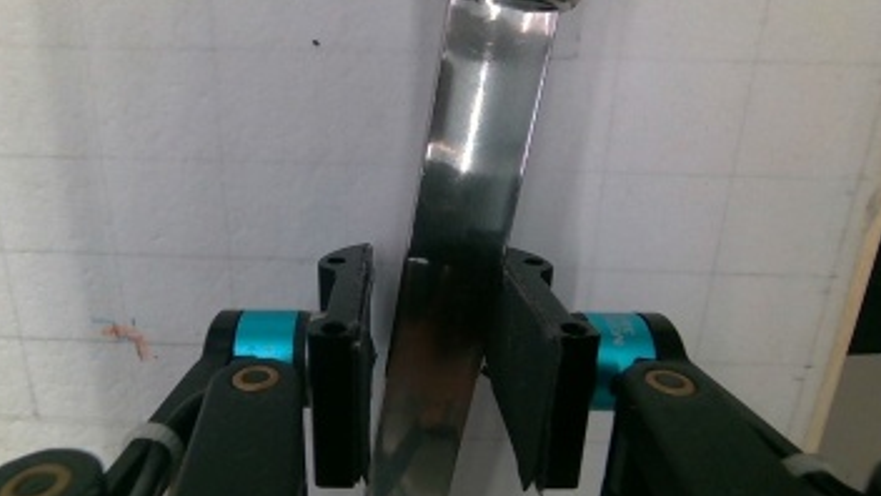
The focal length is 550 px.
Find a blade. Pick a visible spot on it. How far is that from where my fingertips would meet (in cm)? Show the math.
Where the fingertips would meet: pixel (424, 300), depth ≈ 11.4 cm
Blade: pixel (496, 33), depth ≈ 7.5 cm
Ahead = object depth - fingertip depth = 7.5 - 11.4 = -3.9 cm
Right of the fingertips ≈ 0.7 cm
Down from the fingertips ≈ -3.9 cm
Distance = √(ahead² + right² + down²) = √((-3.9)² + 0.7² + (-3.9)²) = 5.6 cm
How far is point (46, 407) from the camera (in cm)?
12.4
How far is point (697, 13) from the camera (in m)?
0.093
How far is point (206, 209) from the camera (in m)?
0.108
